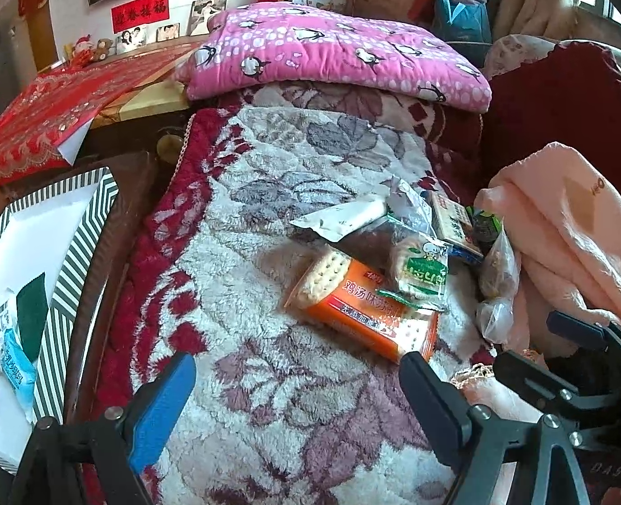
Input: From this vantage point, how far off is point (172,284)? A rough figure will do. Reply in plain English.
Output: The camera is separated from point (172,284) by 23 centimeters.
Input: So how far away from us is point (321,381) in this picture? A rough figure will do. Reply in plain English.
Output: The range from the camera to point (321,381) is 18 centimeters.
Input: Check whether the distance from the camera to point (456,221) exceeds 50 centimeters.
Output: No
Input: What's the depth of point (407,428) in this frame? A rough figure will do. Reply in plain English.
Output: From the look of it, point (407,428) is 17 centimeters from the camera.
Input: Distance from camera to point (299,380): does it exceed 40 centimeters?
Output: No
